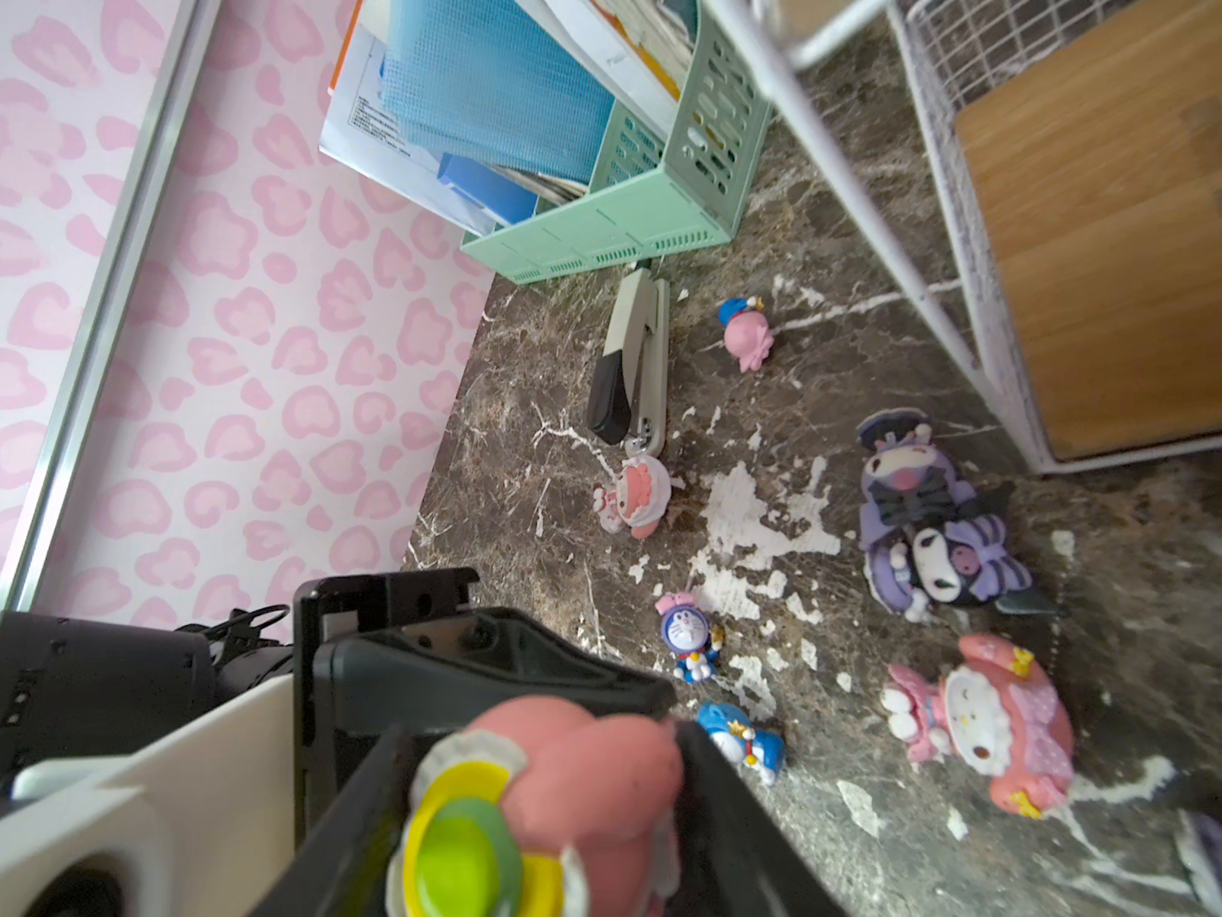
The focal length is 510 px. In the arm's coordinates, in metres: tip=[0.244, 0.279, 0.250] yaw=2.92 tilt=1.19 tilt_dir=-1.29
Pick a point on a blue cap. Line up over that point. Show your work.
Blue cap: at (735, 308)
Going straight down, the gripper lands at: (544, 752)
Offset right in the image ≈ -0.039 m (measured parallel to the ground, though from here the point appears right of the landing spot)
Offset up in the image ≈ 0.256 m
Image right, in the arm's axes = (cos(yaw), sin(yaw)) = (cos(2.92), sin(2.92)) = (-0.976, 0.220)
Image up, in the arm's axes = (-sin(yaw), cos(yaw)) = (-0.220, -0.976)
Move = offset right · image right + offset up · image up = -0.039 · (-0.976, 0.220) + 0.256 · (-0.220, -0.976) = (-0.018, -0.258) m
Goal = tip + move = (0.244, 0.279) + (-0.018, -0.258) = (0.226, 0.021) m
Length of the move = √((-0.018)² + (-0.258)²) = 0.259 m
Already lined up (within 0.02 m)? 0.259 ≥ 0.02, so no
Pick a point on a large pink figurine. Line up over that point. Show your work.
Large pink figurine: at (980, 723)
Going straight down, the gripper lands at: (544, 752)
Offset right in the image ≈ 0.021 m
Offset up in the image ≈ 0.010 m
Image right, in the arm's axes = (cos(yaw), sin(yaw)) = (cos(2.92), sin(2.92)) = (-0.976, 0.220)
Image up, in the arm's axes = (-sin(yaw), cos(yaw)) = (-0.220, -0.976)
Move = offset right · image right + offset up · image up = 0.021 · (-0.976, 0.220) + 0.010 · (-0.220, -0.976) = (-0.023, -0.005) m
Goal = tip + move = (0.244, 0.279) + (-0.023, -0.005) = (0.221, 0.274) m
Length of the move = √((-0.023)² + (-0.005)²) = 0.024 m
Already lined up (within 0.02 m)? 0.024 ≥ 0.02, so no
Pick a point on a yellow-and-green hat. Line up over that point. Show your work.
Yellow-and-green hat: at (467, 860)
Going straight down, the gripper lands at: (544, 752)
Offset right in the image ≈ 0.012 m (measured parallel to the ground, though from here the point appears left of the landing spot)
Offset up in the image ≈ -0.013 m
Image right, in the arm's axes = (cos(yaw), sin(yaw)) = (cos(2.92), sin(2.92)) = (-0.976, 0.220)
Image up, in the arm's axes = (-sin(yaw), cos(yaw)) = (-0.220, -0.976)
Move = offset right · image right + offset up · image up = 0.012 · (-0.976, 0.220) + (-0.013) · (-0.220, -0.976) = (-0.009, 0.015) m
Goal = tip + move = (0.244, 0.279) + (-0.009, 0.015) = (0.235, 0.294) m
Length of the move = √((-0.009)² + 0.015²) = 0.017 m
Already lined up (within 0.02 m)? 0.017 < 0.02, so yes
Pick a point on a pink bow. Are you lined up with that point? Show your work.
Pink bow: at (675, 604)
Going straight down, the gripper lands at: (544, 752)
Offset right in the image ≈ -0.123 m (measured parallel to the ground, though from here the point appears right of the landing spot)
Offset up in the image ≈ 0.081 m
Image right, in the arm's axes = (cos(yaw), sin(yaw)) = (cos(2.92), sin(2.92)) = (-0.976, 0.220)
Image up, in the arm's axes = (-sin(yaw), cos(yaw)) = (-0.220, -0.976)
Move = offset right · image right + offset up · image up = -0.123 · (-0.976, 0.220) + 0.081 · (-0.220, -0.976) = (0.102, -0.106) m
Goal = tip + move = (0.244, 0.279) + (0.102, -0.106) = (0.346, 0.173) m
Length of the move = √(0.102² + (-0.106)²) = 0.147 m
Lined up (within 0.02 m)? 0.147 ≥ 0.02, so no
